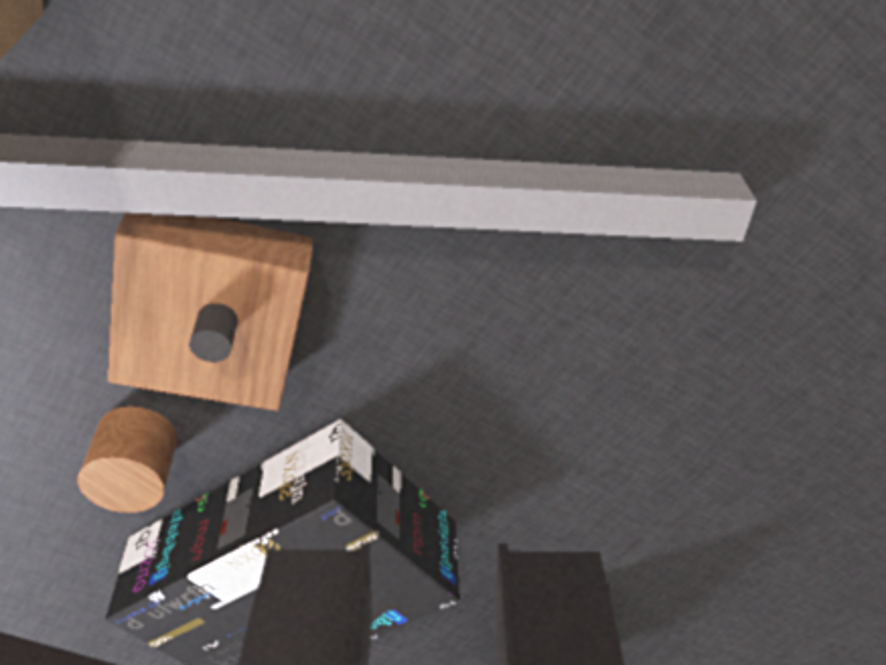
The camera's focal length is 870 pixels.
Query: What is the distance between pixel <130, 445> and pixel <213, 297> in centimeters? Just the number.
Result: 7.7
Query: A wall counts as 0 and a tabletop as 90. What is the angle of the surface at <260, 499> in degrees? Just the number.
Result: 0
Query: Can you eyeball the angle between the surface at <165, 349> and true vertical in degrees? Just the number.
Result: 90
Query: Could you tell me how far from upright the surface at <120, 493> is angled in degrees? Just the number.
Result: 90
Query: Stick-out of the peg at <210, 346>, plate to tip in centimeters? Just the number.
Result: 1.4
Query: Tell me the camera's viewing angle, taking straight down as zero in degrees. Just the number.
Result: 39
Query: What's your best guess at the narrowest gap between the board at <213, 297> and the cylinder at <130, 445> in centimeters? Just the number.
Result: 3.0
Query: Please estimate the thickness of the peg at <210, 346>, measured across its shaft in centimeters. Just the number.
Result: 1.3
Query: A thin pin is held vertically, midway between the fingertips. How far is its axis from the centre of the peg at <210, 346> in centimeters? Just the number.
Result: 9.4
